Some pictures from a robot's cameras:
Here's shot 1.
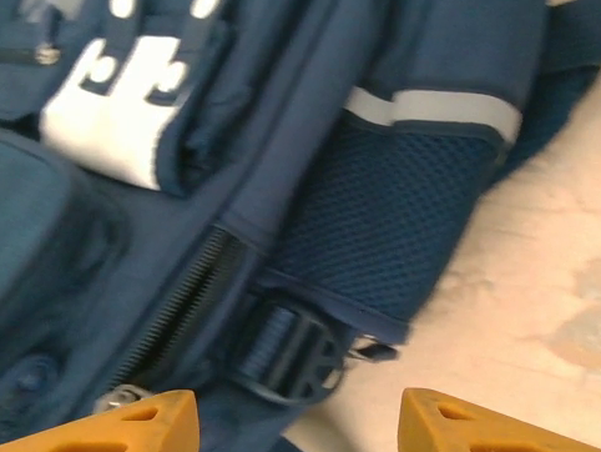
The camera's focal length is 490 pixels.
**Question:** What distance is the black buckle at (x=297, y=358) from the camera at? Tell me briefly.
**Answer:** I'd say 0.160 m.

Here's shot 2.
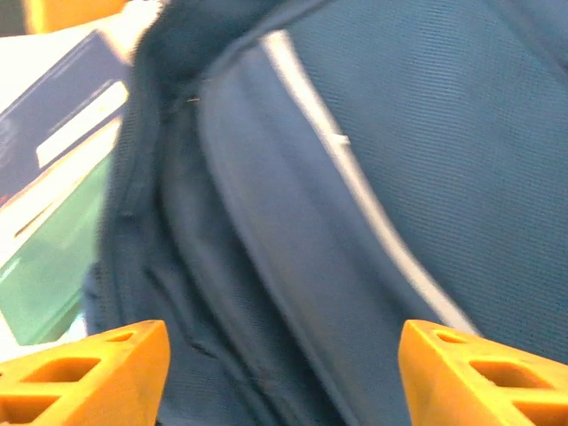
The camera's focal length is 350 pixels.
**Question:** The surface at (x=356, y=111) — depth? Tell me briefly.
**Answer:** Close to 0.162 m.

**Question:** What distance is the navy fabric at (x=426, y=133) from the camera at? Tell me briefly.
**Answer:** The depth is 0.156 m.

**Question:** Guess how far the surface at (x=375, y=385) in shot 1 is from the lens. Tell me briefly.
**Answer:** It's about 0.242 m away.

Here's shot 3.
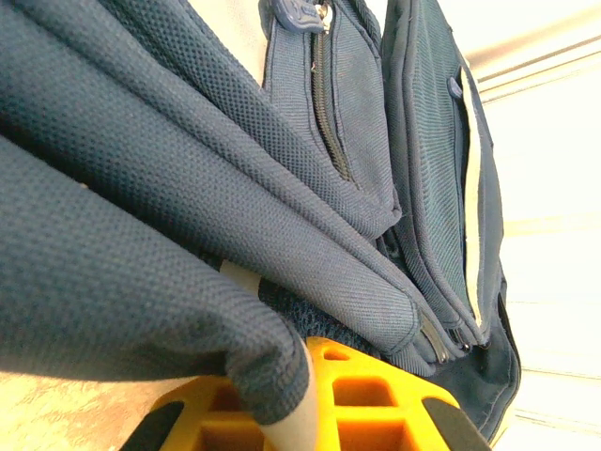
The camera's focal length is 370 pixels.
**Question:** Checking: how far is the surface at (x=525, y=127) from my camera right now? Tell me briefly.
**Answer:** Around 0.587 m.

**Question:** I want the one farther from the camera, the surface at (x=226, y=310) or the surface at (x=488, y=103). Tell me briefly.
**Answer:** That would be the surface at (x=488, y=103).

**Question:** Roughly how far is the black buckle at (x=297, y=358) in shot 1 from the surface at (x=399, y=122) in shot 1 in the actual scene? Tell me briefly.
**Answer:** Just about 0.090 m.

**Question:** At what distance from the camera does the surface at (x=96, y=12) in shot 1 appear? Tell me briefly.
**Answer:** Close to 0.252 m.

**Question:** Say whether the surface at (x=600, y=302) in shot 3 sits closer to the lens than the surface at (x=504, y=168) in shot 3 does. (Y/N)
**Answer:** Y.

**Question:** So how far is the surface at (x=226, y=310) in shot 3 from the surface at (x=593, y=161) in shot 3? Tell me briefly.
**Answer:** Somewhere around 0.651 m.

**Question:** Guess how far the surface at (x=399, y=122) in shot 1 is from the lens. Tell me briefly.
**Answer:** Around 0.177 m.

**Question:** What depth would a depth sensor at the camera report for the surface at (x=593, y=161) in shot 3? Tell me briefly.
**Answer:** About 0.524 m.

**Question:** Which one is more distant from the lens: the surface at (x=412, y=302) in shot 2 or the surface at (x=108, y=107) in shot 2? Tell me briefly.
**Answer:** The surface at (x=108, y=107) in shot 2, by depth.

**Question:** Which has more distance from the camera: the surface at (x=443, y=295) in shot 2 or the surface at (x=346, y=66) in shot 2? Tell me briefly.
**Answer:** Looks like the surface at (x=346, y=66) in shot 2.

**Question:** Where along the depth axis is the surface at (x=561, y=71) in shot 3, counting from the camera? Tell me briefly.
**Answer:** Looks like 0.552 m.

